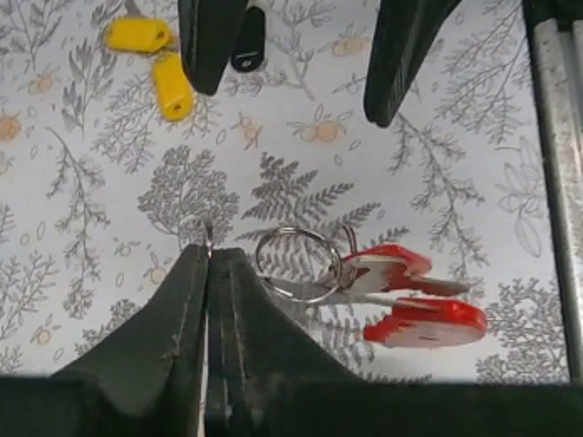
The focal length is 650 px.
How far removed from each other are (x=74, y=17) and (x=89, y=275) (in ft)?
0.626

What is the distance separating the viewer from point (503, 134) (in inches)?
13.64

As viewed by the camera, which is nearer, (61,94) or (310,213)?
(310,213)

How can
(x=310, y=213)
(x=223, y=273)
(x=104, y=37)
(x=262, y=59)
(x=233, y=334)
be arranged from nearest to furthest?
(x=233, y=334) → (x=223, y=273) → (x=310, y=213) → (x=262, y=59) → (x=104, y=37)

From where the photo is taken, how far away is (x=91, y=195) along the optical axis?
0.377 metres

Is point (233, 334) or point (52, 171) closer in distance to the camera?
point (233, 334)

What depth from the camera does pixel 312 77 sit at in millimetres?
379

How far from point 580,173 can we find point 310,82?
0.488 feet

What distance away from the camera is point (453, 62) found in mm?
367

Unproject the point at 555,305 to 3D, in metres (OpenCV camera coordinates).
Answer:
(0.119, 0.039, 0.312)

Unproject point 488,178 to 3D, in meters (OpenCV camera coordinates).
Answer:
(0.098, -0.021, 0.339)

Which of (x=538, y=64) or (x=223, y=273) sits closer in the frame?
(x=223, y=273)

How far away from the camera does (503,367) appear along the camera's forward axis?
12.06 inches

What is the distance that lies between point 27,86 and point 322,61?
0.198 m

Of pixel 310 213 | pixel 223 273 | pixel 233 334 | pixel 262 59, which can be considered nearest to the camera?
pixel 233 334

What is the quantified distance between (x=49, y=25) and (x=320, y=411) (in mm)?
459

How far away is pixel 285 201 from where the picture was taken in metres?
0.354

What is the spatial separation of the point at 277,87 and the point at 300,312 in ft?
0.440

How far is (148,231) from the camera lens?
362mm

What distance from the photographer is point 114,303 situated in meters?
0.349

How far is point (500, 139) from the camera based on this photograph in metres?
0.346

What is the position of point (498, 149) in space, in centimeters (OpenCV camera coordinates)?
(10.5, -3.6, 34.4)

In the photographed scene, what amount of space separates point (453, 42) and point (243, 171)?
138 mm
